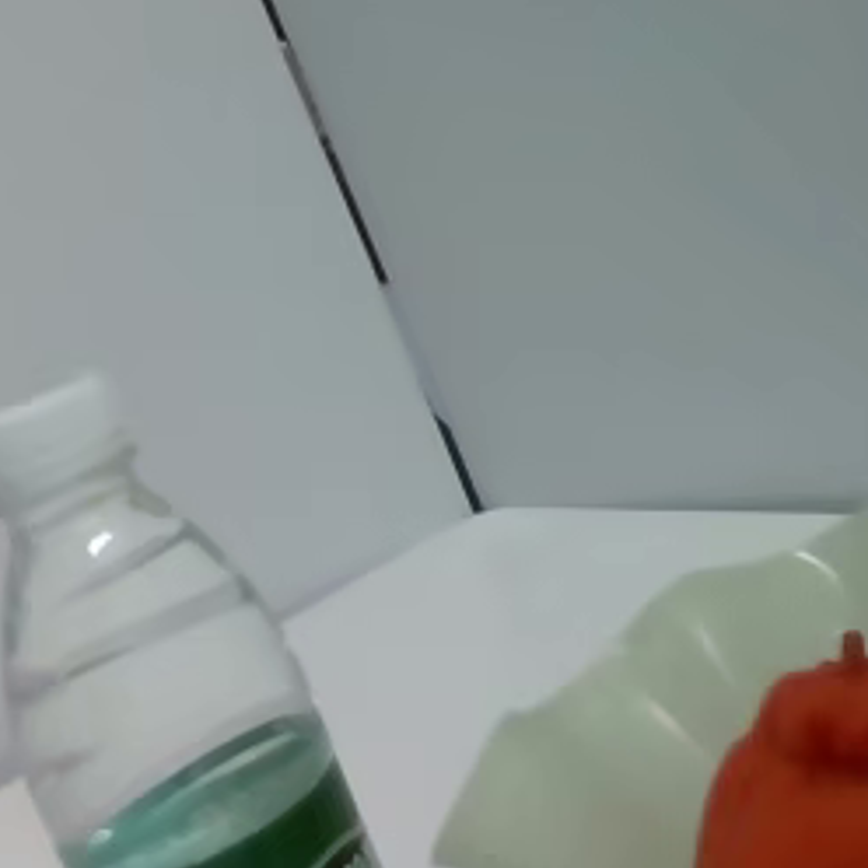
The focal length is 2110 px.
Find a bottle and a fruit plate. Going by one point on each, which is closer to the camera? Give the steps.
Bottle: pixel (190, 792), depth ≈ 43.4 cm
Fruit plate: pixel (572, 827), depth ≈ 48.3 cm
Compare the depths: 43.4 < 48.3
Closer to the camera: bottle
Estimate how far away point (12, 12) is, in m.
0.88
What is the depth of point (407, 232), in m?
0.93
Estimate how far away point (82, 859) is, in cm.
43.9
